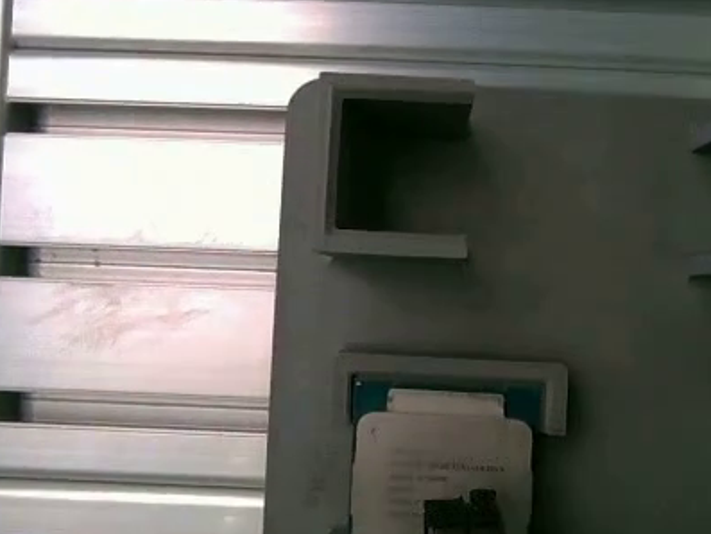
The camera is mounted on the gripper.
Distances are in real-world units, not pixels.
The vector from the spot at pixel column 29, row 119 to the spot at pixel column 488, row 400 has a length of 149 millimetres.
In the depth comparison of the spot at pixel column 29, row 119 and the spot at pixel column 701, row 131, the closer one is the spot at pixel column 701, row 131.
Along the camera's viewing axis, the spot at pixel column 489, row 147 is 186 millimetres out.
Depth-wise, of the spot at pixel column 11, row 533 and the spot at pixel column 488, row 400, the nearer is the spot at pixel column 488, row 400.
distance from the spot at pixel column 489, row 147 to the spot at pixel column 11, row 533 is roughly 167 millimetres
